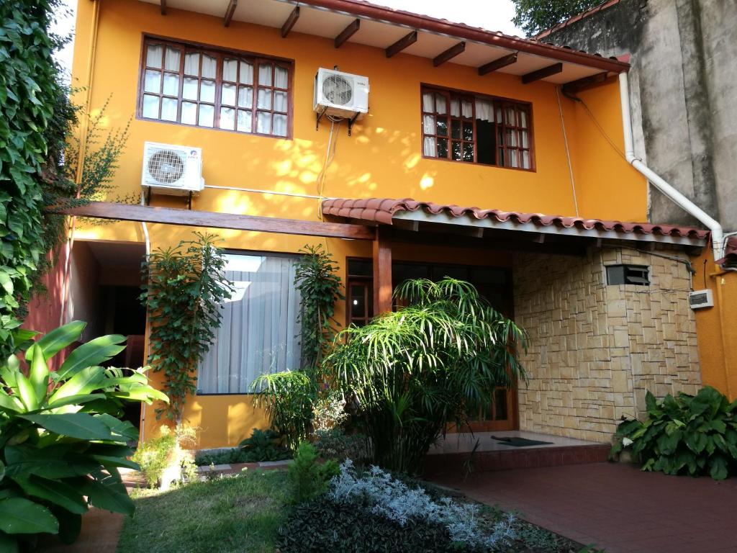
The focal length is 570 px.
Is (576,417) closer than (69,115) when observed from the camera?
No

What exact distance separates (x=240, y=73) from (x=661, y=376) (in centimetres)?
697

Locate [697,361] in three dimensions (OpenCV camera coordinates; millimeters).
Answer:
(4431, 1148, 7730)

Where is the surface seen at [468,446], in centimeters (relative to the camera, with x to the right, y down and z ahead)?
(124, 210, 713)

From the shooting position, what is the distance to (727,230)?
25.0 ft

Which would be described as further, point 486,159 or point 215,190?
point 486,159

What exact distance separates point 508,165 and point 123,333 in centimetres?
845

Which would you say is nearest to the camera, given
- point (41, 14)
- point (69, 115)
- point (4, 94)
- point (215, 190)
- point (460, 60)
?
point (4, 94)

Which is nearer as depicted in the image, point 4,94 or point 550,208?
point 4,94

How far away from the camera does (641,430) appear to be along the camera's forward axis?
6.90 meters

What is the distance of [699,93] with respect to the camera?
807 cm

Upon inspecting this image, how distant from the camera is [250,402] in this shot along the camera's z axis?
730cm

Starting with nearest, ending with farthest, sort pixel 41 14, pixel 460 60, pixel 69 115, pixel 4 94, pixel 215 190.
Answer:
pixel 4 94
pixel 41 14
pixel 69 115
pixel 215 190
pixel 460 60

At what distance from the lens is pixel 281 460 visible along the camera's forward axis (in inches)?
261

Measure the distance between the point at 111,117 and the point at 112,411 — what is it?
4.66 m

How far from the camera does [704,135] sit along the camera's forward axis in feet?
26.1

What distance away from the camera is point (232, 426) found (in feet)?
23.5

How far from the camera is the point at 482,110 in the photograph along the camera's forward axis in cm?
948

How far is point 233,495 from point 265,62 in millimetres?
5892

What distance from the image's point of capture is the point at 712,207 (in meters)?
7.78

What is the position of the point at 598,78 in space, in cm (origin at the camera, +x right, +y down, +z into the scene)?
(376, -324, 939)

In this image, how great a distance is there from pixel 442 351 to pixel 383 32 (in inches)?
199

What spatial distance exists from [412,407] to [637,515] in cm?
211
